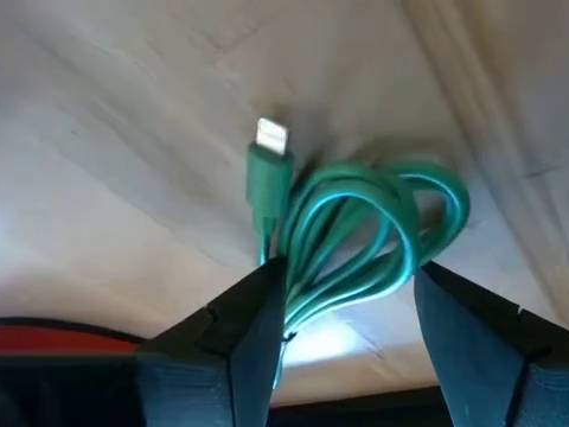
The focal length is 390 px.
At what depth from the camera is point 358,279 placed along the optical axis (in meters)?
0.101

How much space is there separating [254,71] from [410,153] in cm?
3.5

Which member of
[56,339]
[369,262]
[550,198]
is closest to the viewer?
[550,198]

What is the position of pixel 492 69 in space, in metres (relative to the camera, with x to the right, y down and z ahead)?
(0.035, -0.024, 0.062)

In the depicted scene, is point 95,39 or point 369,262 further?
point 369,262

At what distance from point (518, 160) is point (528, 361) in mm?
39

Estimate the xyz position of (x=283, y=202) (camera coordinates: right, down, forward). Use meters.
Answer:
(0.000, -0.003, 0.088)

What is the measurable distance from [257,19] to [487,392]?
7.7cm

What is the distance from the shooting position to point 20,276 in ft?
0.465

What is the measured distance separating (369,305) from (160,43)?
0.094m

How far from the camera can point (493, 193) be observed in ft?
0.264

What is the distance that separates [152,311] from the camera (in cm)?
14.6

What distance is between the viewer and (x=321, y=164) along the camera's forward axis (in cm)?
8.3

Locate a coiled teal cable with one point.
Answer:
[353, 225]

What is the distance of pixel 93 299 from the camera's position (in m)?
0.147

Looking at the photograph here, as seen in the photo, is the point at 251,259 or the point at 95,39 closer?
the point at 95,39

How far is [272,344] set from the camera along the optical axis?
8.4 cm

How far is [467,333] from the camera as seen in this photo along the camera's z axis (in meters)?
0.074
